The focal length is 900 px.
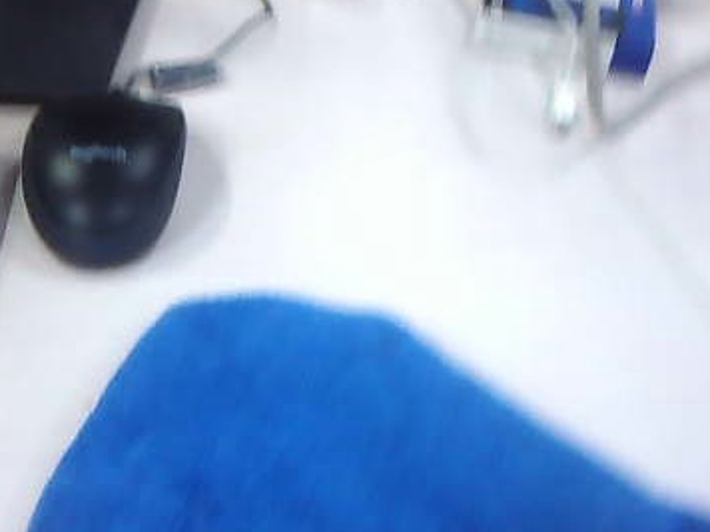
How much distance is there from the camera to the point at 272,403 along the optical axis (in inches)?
10.25

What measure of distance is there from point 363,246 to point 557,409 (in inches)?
3.94

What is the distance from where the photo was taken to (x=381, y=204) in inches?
15.21

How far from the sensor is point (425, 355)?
0.272 meters

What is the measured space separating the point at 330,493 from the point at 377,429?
2.2 centimetres

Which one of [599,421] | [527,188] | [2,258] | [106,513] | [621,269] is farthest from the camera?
[527,188]

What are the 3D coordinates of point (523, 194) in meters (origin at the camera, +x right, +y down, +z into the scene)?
(0.075, -0.032, 0.403)

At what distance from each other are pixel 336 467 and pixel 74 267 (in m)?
0.141

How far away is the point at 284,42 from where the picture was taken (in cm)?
49.3

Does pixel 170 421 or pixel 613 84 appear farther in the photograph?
pixel 613 84

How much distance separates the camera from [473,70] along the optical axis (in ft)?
1.610

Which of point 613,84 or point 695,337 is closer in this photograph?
point 695,337

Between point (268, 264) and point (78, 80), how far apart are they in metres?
0.150

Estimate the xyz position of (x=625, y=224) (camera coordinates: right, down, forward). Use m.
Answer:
(0.116, -0.018, 0.394)

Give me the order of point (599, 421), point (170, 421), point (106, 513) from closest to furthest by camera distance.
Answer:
1. point (106, 513)
2. point (170, 421)
3. point (599, 421)

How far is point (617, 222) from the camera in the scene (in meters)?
0.395

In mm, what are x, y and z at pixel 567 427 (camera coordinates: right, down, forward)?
(69, 52, 302)

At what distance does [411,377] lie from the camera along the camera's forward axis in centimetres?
26.6

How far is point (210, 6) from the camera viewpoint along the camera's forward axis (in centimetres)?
51.8

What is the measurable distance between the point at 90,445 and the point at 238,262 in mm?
115

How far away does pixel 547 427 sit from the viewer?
26.1 centimetres

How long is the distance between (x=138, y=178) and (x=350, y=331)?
0.360ft

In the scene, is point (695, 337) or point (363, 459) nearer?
point (363, 459)
